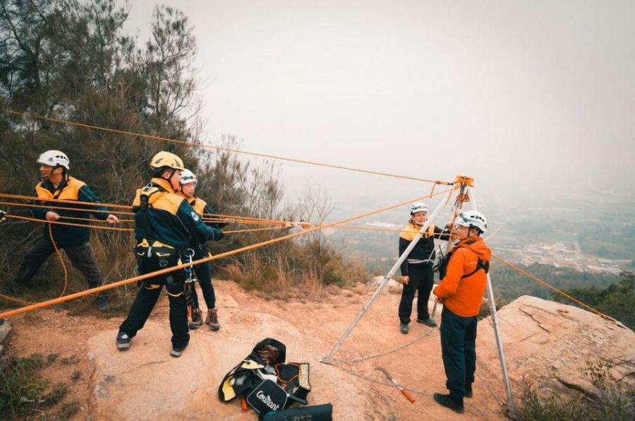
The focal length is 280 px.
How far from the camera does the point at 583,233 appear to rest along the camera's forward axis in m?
68.9

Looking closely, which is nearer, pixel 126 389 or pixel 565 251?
pixel 126 389

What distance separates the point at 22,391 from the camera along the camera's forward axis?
256 cm

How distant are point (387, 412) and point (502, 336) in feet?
11.3

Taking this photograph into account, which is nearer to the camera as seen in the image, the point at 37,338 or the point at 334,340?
the point at 37,338

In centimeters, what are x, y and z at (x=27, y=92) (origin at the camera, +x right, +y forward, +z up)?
(-794, 770, 321)

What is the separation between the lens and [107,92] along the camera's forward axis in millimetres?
7254

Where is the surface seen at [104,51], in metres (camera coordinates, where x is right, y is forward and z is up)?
(-6.02, 7.94, 4.47)

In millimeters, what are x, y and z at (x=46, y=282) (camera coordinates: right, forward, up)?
(-4350, 4527, -1151)

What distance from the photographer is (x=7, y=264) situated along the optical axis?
4.12 metres

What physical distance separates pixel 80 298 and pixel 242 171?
476 centimetres

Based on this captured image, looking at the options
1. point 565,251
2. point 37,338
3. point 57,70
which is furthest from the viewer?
point 565,251

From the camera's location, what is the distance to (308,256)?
744 centimetres

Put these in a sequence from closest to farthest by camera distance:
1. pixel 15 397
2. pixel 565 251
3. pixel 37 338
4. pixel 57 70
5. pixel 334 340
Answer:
pixel 15 397 < pixel 37 338 < pixel 334 340 < pixel 57 70 < pixel 565 251

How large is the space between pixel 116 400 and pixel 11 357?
1359mm

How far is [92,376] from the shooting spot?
288 cm

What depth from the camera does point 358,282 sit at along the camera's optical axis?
7.57m

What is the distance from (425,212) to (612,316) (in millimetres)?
14415

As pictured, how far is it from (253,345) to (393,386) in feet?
6.34

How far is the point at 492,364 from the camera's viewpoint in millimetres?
4512

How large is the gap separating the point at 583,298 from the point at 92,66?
2352 centimetres

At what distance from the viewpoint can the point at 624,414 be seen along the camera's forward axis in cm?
296

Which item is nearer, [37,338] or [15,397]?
[15,397]
